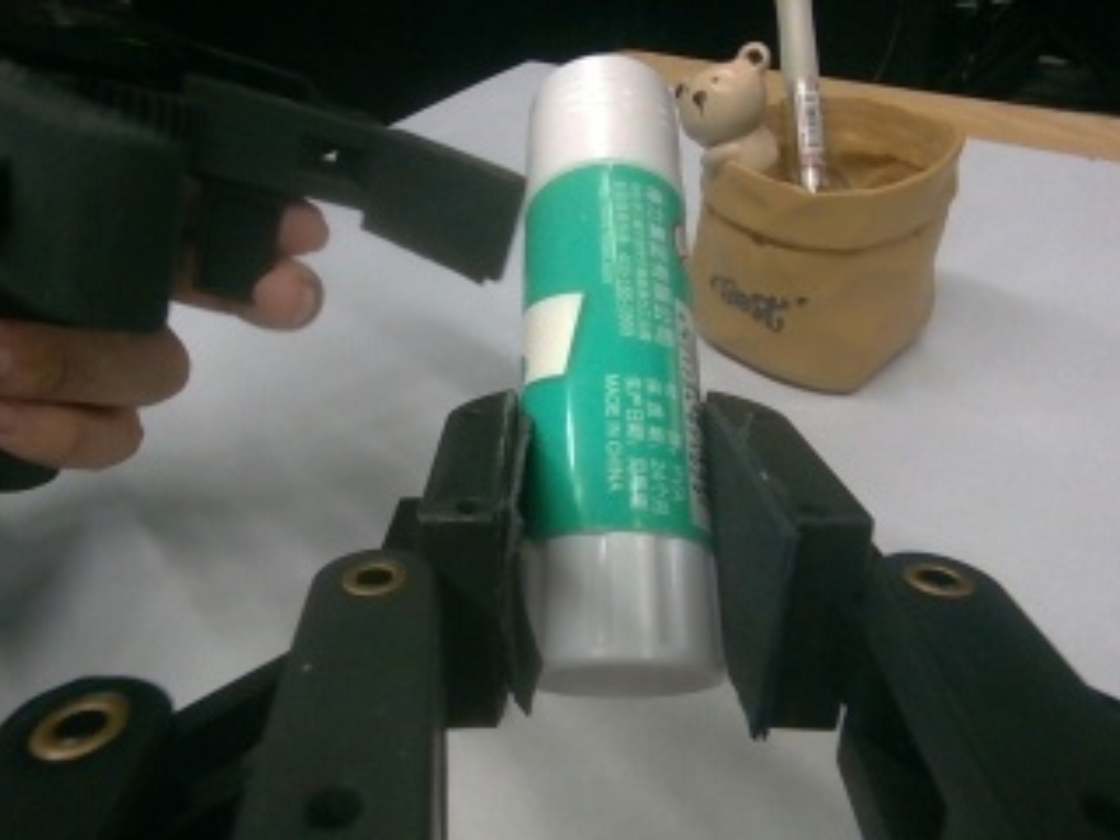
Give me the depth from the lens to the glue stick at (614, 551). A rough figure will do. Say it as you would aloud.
Seventy-five millimetres.

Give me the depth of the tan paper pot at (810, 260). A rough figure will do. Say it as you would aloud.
Two hundred thirty-two millimetres.

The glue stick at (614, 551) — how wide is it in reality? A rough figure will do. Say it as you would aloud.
Nineteen millimetres.

